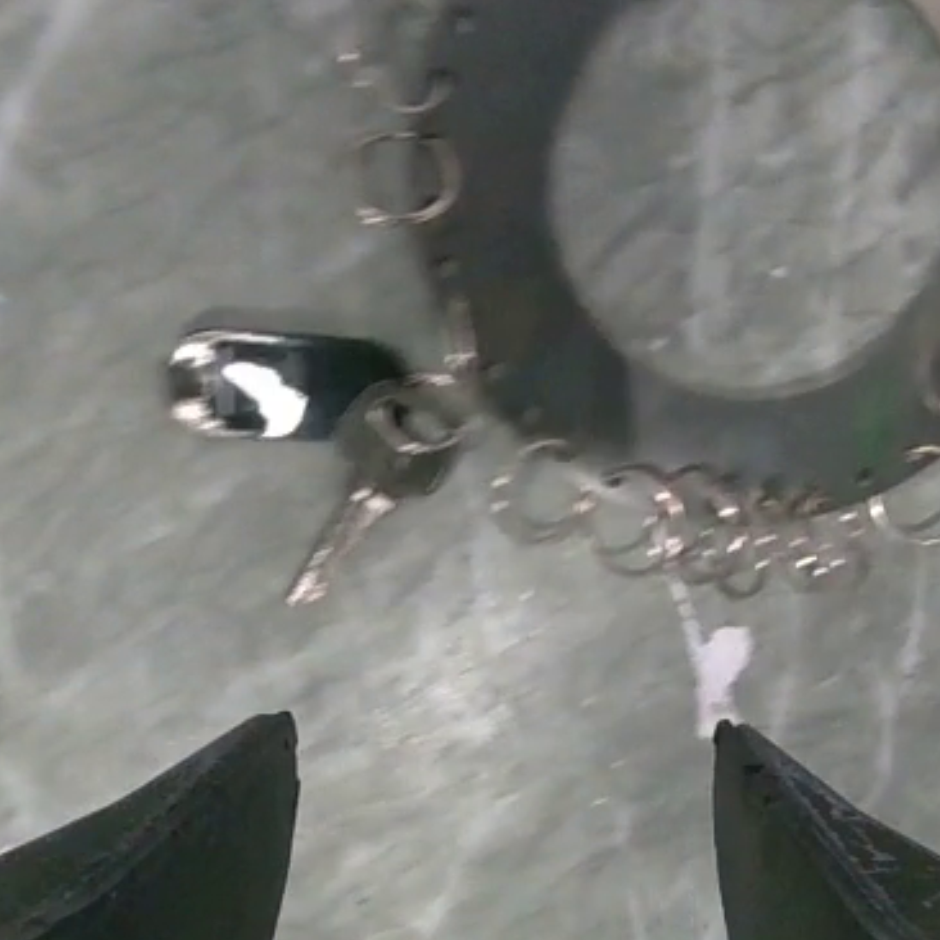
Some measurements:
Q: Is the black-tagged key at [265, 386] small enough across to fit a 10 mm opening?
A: No
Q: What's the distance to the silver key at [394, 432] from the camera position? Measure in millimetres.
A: 229 mm
